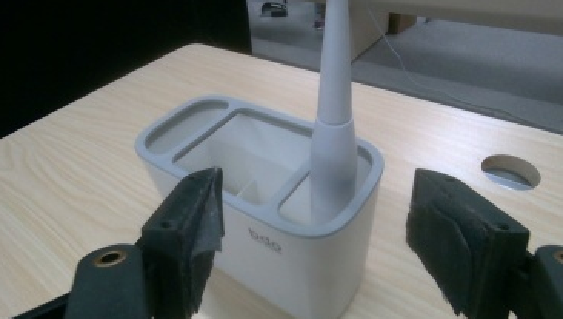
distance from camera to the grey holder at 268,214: 161 mm
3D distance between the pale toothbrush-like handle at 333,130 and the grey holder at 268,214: 51 mm
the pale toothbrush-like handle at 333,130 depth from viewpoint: 148 mm
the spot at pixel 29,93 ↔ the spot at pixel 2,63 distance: 76 mm
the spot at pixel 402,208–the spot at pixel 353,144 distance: 168 mm
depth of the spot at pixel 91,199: 339 mm
